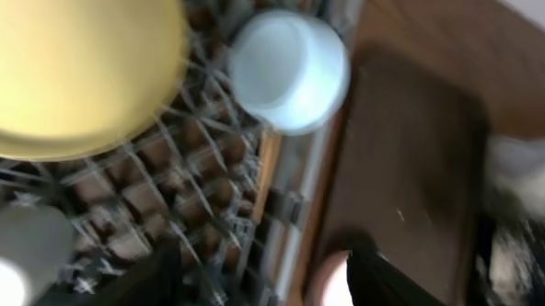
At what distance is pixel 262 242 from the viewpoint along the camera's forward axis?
0.327 metres

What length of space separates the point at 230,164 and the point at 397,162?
0.866ft

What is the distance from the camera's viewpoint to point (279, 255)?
0.948ft

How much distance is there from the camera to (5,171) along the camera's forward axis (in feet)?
0.861

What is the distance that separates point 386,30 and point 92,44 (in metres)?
0.400

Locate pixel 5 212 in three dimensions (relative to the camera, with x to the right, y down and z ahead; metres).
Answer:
(-0.223, 0.050, 0.243)

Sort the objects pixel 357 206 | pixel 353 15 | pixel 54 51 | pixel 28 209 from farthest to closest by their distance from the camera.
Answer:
pixel 357 206 → pixel 353 15 → pixel 28 209 → pixel 54 51

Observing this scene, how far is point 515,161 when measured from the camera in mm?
564

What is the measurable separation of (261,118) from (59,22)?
175mm

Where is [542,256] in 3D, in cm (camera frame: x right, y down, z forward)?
(54.2, 20.9, 60.8)

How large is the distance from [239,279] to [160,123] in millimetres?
199

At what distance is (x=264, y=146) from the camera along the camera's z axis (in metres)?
0.361

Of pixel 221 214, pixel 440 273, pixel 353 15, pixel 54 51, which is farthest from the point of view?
pixel 440 273

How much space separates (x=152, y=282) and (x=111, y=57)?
203 millimetres

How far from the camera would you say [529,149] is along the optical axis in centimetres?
56.3

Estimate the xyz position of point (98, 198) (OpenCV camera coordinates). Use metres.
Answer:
(-0.176, 0.047, 0.297)

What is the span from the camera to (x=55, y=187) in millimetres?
277

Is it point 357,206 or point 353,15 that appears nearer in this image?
point 353,15

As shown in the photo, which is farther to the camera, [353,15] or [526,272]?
[526,272]

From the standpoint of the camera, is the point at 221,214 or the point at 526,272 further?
the point at 526,272

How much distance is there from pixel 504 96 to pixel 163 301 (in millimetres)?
694

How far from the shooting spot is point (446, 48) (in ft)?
1.661

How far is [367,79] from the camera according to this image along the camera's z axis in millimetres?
437
